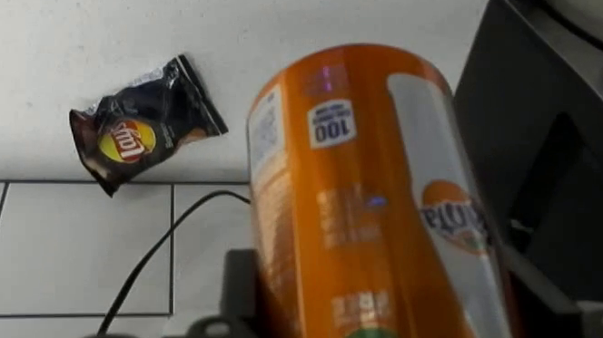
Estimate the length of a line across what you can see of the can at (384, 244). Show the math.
True span: about 4.8 cm
Opposite edges: (262, 272), (484, 222)
Span in the image = sqrt((484 - 262)^2 + (272 - 222)^2) = 228 px
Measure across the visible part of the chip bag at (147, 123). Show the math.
True span: about 15.7 cm
Opposite edges: (80, 159), (206, 92)
Span in the image = sqrt((206 - 80)^2 + (159 - 92)^2) = 143 px
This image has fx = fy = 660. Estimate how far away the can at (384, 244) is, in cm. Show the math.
Distance from the camera = focal length * true span / span in the image = 660 * 4.8 / 228 = 13.9 cm
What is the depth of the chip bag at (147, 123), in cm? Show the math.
Distance from the camera = focal length * true span / span in the image = 660 * 15.7 / 143 = 72.5 cm
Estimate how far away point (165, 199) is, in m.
0.823
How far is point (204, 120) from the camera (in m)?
0.748
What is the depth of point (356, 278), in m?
0.128
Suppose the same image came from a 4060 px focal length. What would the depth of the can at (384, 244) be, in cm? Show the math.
Distance from the camera = focal length * true span / span in the image = 4060 * 4.8 / 228 = 85.5 cm
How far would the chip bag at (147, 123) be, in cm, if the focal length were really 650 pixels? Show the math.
Distance from the camera = focal length * true span / span in the image = 650 * 15.7 / 143 = 71.4 cm
